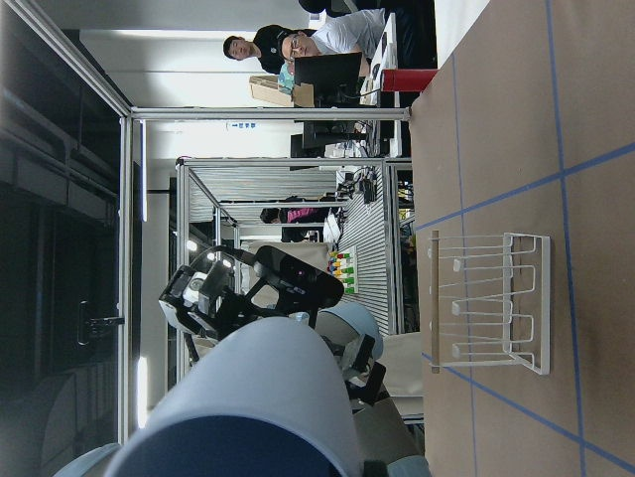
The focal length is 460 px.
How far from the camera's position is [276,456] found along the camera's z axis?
181 mm

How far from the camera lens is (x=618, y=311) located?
1.929ft

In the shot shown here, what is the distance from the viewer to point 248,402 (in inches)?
4.83

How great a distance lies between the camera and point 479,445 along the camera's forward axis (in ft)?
3.387

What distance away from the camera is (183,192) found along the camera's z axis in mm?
2009

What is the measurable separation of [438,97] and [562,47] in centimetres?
56.9

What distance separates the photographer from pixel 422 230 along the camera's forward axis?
1.434 m

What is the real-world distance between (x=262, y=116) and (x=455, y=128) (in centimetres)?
63.5

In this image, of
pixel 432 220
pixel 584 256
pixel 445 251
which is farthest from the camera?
pixel 432 220

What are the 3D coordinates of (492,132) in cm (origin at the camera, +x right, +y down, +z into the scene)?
(35.6, -21.2, 93.2)

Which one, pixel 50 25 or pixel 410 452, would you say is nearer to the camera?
pixel 410 452

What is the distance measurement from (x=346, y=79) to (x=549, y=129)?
161.0 centimetres

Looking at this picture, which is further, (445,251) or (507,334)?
(445,251)

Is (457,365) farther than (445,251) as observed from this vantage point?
No

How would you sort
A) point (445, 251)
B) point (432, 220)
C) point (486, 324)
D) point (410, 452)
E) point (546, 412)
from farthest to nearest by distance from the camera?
1. point (432, 220)
2. point (445, 251)
3. point (486, 324)
4. point (546, 412)
5. point (410, 452)

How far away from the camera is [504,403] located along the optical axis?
0.908 m

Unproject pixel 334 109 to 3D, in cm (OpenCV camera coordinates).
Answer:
(5.5, -40.7, 146.9)

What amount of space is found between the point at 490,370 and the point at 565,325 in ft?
0.982

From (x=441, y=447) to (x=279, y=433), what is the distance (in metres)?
1.285

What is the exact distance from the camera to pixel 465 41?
105.1 centimetres

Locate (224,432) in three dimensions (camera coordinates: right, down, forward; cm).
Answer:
(-3.5, 7.4, 17.2)

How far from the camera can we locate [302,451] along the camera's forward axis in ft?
0.595

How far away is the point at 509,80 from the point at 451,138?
306 mm
